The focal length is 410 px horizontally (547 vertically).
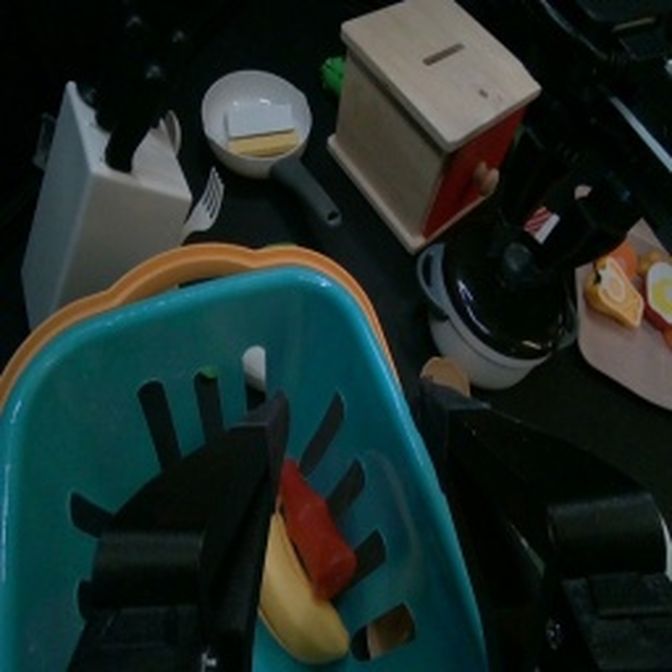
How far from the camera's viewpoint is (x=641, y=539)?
0.070m

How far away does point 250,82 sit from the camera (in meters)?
0.490

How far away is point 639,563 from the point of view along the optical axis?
7.1 centimetres

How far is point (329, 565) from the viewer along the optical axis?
24.0 cm

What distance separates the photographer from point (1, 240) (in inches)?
14.16

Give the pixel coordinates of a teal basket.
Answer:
[158, 342]

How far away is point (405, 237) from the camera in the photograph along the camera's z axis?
45.3 cm

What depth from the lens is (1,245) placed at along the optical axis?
1.179 ft
